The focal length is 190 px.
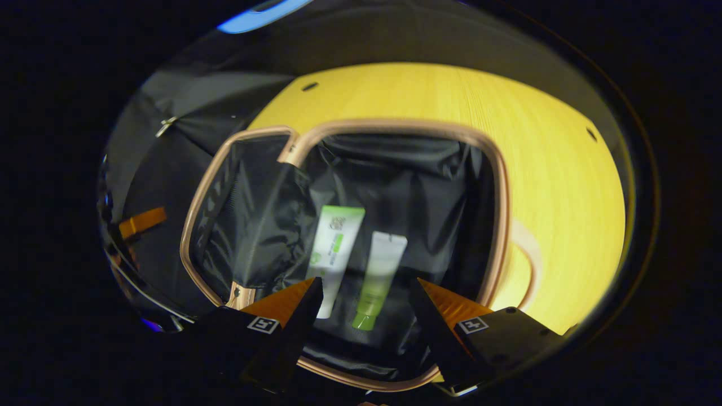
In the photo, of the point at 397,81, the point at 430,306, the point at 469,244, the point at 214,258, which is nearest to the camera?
the point at 430,306

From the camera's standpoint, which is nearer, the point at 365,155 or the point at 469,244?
the point at 469,244

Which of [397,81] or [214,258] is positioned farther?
[397,81]

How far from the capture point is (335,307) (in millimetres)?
191

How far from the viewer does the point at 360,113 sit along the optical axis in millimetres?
305

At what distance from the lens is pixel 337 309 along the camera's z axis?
0.189 meters

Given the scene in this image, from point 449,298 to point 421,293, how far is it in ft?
0.083

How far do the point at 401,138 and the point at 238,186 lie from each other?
0.257 meters

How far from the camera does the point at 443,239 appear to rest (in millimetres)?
177

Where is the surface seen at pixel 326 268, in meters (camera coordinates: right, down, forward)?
(-0.041, 0.080, 0.196)

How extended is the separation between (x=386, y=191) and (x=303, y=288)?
155 mm

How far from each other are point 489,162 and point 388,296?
0.626 ft

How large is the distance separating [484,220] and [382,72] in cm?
46.3

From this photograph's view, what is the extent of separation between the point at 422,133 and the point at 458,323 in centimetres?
18.4

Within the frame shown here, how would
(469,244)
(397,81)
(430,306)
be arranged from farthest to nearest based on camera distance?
(397,81)
(469,244)
(430,306)

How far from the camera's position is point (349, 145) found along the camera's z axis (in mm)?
211

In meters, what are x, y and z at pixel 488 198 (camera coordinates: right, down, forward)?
(0.116, -0.009, 0.136)

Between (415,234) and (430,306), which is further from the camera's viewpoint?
(415,234)

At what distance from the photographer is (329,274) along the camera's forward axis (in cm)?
19.4

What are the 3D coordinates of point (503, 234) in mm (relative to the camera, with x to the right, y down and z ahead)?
(109, 24, 107)

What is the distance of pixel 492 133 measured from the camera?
8.45 inches

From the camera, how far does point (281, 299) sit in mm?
99

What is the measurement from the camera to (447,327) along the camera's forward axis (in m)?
0.065
